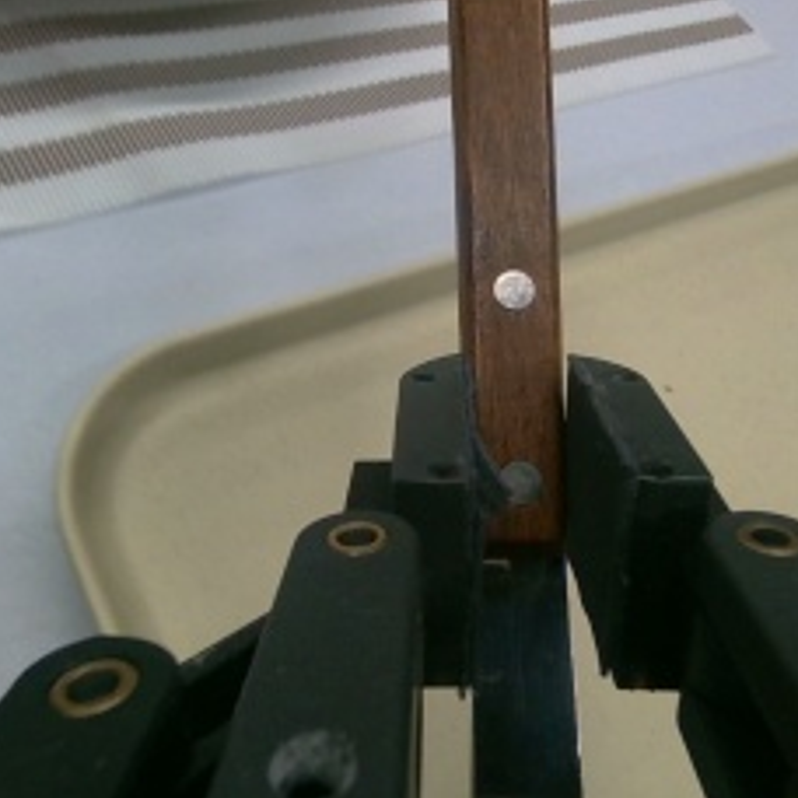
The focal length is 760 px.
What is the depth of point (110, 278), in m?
0.177
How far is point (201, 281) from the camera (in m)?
0.183
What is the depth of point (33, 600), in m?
0.139
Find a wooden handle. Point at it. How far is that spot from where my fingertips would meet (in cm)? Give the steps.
Where the fingertips would meet: pixel (509, 427), depth ≈ 11.2 cm
Wooden handle: pixel (516, 428), depth ≈ 10.3 cm
Ahead = object depth - fingertip depth = 10.3 - 11.2 = -0.9 cm
Right of the fingertips ≈ 0.0 cm
Down from the fingertips ≈ 0.0 cm
Straight-line distance = √(ahead² + right² + down²) = √((-0.9)² + 0.0² + 0.0²) = 0.9 cm
